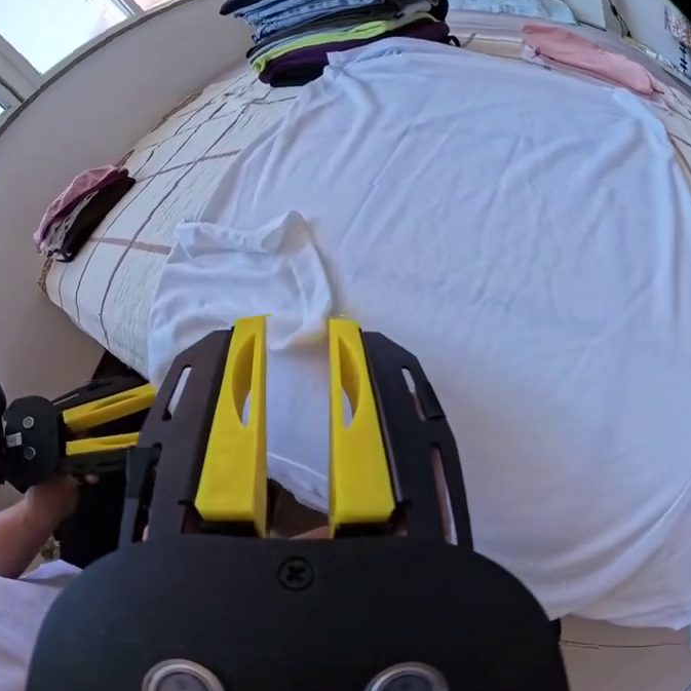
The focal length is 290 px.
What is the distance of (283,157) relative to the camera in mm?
271

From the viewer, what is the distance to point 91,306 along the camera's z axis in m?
0.33

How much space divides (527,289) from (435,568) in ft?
0.50

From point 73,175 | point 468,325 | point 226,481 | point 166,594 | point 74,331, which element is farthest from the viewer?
point 74,331

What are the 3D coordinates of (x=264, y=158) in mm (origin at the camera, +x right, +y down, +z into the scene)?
(-85, -214, 281)

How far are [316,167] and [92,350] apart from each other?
1.24 meters

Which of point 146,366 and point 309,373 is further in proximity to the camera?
point 146,366

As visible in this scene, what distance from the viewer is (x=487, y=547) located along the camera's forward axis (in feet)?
0.40

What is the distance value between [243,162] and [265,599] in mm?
378

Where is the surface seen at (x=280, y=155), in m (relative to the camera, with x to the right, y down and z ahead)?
(-0.064, -0.211, 0.274)

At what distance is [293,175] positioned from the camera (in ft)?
0.82

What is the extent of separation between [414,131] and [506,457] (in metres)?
0.28

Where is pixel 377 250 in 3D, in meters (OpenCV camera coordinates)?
(0.022, -0.063, 0.185)

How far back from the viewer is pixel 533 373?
132 mm

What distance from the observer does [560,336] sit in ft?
0.43

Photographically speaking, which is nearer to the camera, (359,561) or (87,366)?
(359,561)

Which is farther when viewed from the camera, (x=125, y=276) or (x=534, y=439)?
(x=125, y=276)

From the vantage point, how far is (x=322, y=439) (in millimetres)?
164

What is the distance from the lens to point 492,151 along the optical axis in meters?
0.20

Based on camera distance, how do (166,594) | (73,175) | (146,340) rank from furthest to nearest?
(73,175), (146,340), (166,594)

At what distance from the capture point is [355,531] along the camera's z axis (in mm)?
59

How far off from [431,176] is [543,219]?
0.292 ft

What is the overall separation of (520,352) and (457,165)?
0.16 m
